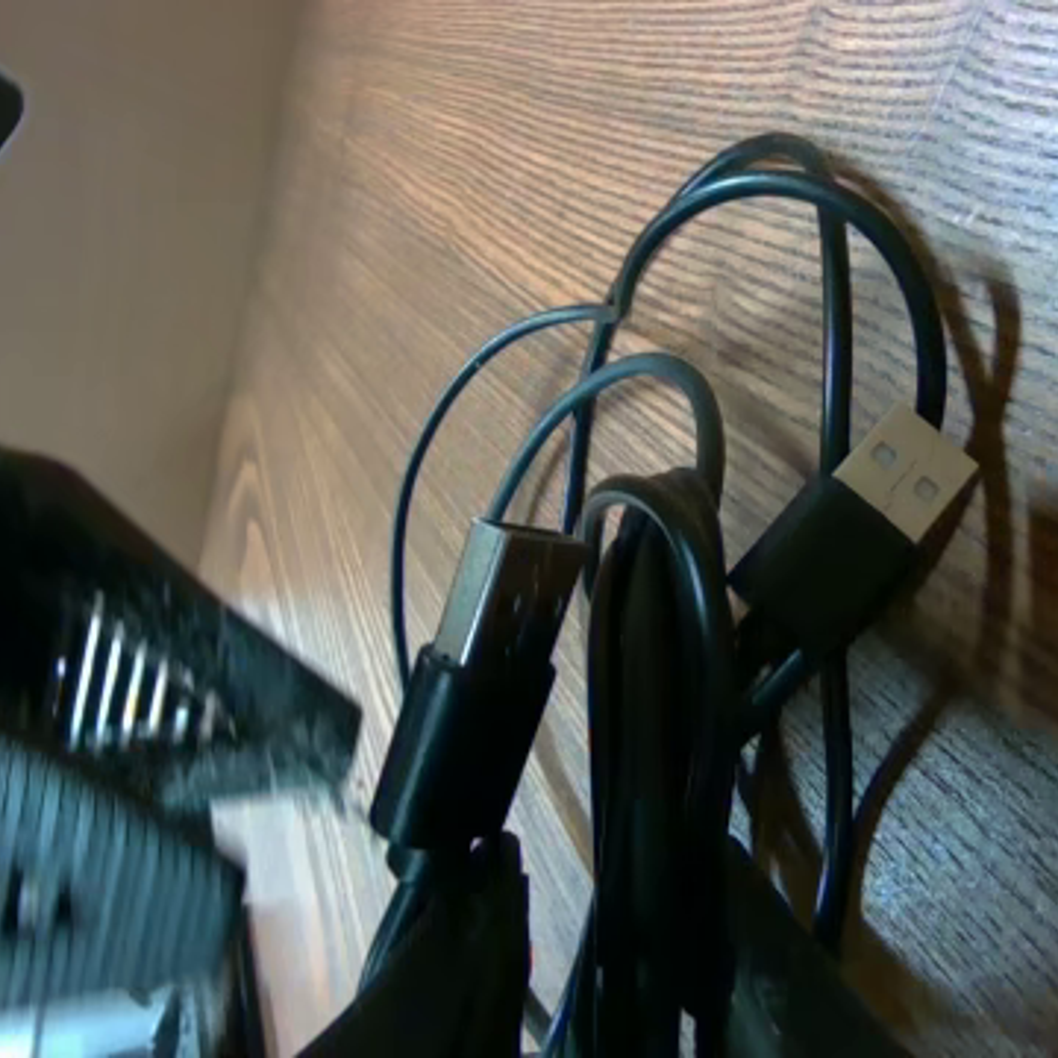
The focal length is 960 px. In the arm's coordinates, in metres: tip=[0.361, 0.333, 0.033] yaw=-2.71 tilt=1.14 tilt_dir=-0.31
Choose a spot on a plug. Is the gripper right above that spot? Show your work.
Plug: pixel (821, 571)
Spot straight below the gripper: (920, 853)
Error right in the picture ~ 0.012 m, ignoring height (the point only appears left of the landing spot because of the viewpoint)
Error up in the picture ~ 0.031 m
Picture right, in the arm's axes = (cos(yaw), sin(yaw)) = (cos(-2.71), sin(-2.71)) = (-0.908, -0.418)
Picture up, in the arm's axes = (-sin(yaw), cos(yaw)) = (0.418, -0.908)
Move = error right * picture right + error up * picture up = 0.012 * (-0.908, -0.418) + 0.031 * (0.418, -0.908) = (0.002, -0.033) m
Goal = tip + move = (0.361, 0.333) + (0.002, -0.033) = (0.363, 0.300) m
Distance to move = sqrt(0.002**2 + (-0.033)**2) = 0.033 m
Lined up (within 0.02 m)? 0.033 >= 0.02, so no
